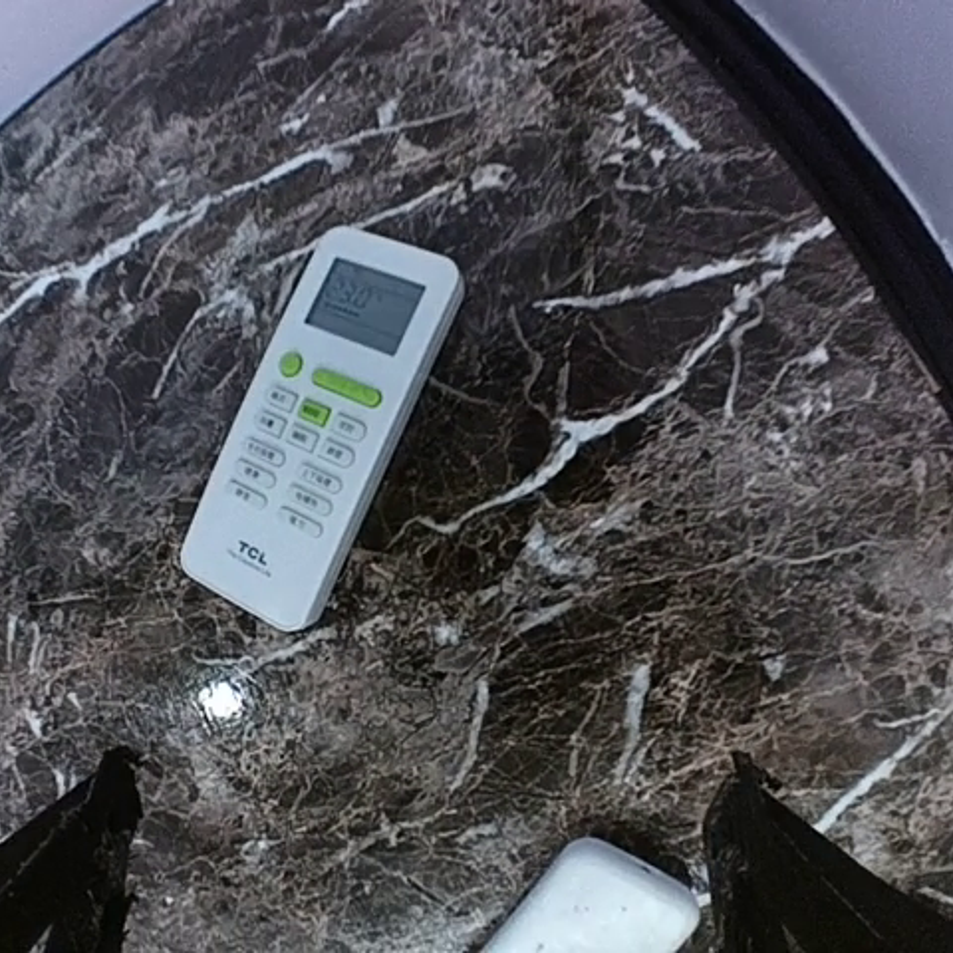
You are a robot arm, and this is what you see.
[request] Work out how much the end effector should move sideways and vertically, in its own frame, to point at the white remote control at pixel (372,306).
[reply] left by 1.7 cm; up by 4.2 cm
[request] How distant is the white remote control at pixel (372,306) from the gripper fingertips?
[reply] 17.4 cm
